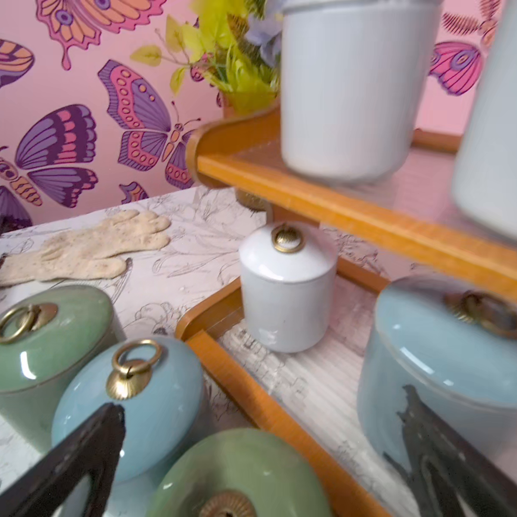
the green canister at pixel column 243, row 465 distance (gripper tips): 4 centimetres
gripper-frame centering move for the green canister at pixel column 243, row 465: left by 1 centimetre; down by 4 centimetres
